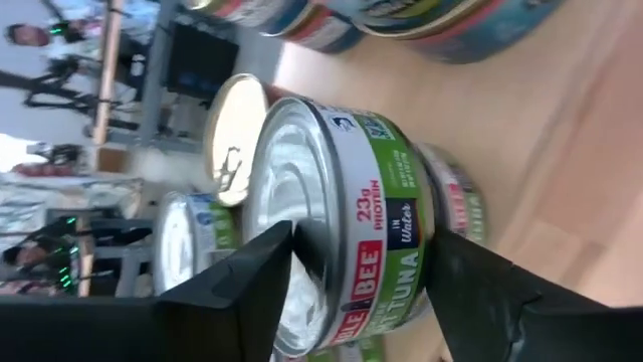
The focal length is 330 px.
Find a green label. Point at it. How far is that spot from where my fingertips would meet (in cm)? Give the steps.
Where the fingertips would meet: at (354, 241), depth ~ 11.0 cm
Green label: at (398, 165), depth ~ 9.5 cm
Ahead = object depth - fingertip depth = 9.5 - 11.0 = -1.5 cm
Right of the fingertips ~ 1.2 cm
Down from the fingertips ~ -2.4 cm
Straight-line distance = sqrt(ahead**2 + right**2 + down**2) = sqrt((-1.5)**2 + 1.2**2 + (-2.4)**2) = 3.1 cm
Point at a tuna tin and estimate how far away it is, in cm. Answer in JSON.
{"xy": [319, 30], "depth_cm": 17.5}
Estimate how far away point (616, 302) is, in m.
0.202
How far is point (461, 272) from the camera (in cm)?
8.0
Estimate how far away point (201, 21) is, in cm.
249.3
